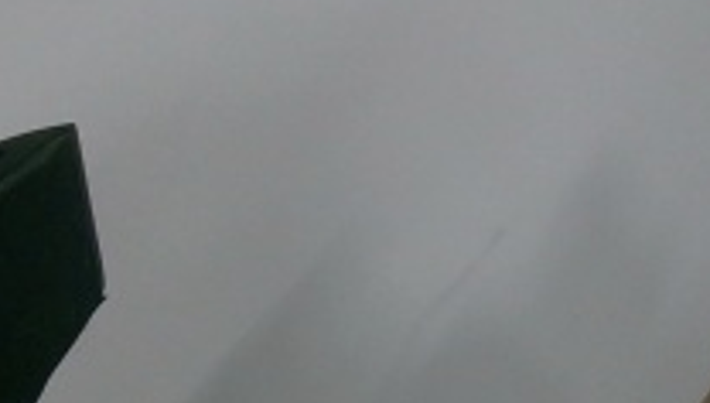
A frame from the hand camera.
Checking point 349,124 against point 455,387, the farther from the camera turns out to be point 349,124.
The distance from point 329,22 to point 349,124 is 3 centimetres.
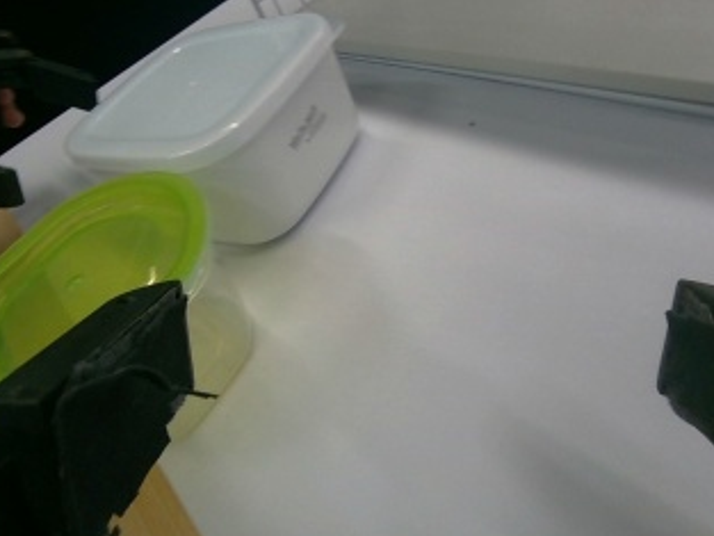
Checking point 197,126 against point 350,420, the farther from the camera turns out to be point 197,126.
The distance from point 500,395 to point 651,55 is 17 centimetres.
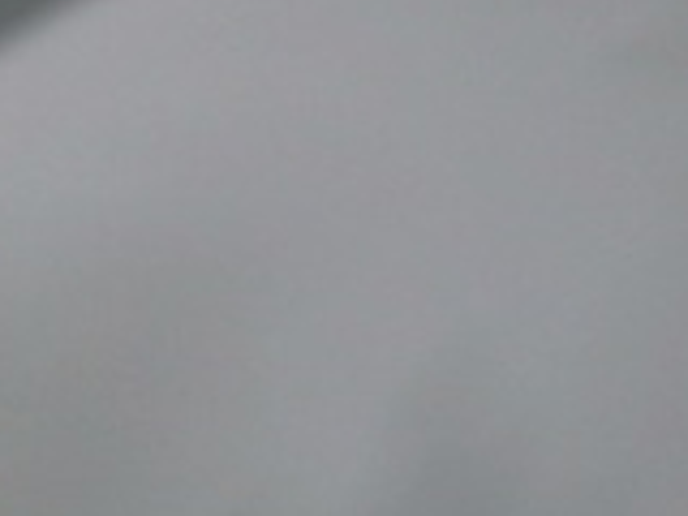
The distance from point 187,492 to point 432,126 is 11 centimetres.
